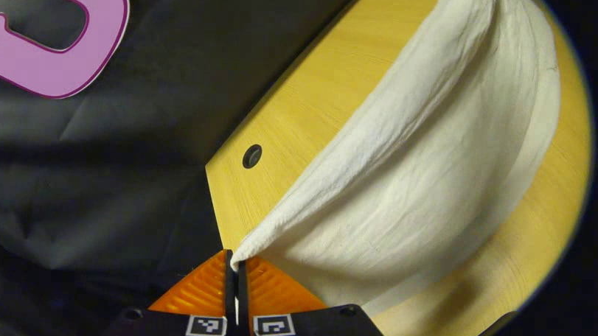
**Question:** Say whether the surface at (52, 220) is located less than 20 centimeters from the camera that shot this. Yes or no?
**Answer:** no

**Question:** Work out how far the yellow wood-grain table near (328, 95) is from the camera's viewpoint. Roughly is fine.
**Answer:** ~39 centimeters

**Question:** Of the surface at (161, 222) and the surface at (119, 109), which has the smaller depth?
**Answer:** the surface at (119, 109)

**Question:** which one is more distant the surface at (385, 36) or the surface at (86, 26)
**Answer:** the surface at (385, 36)

